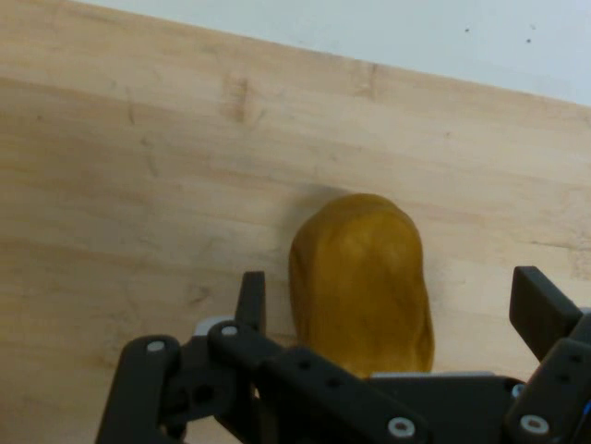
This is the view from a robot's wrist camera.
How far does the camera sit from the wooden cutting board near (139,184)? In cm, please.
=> Looks like 26.1cm.
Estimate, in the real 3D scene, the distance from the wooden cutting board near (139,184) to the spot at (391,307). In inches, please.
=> About 5.1in.
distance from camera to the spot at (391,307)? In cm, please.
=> It's 21.6cm away.
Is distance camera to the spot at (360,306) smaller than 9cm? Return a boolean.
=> False
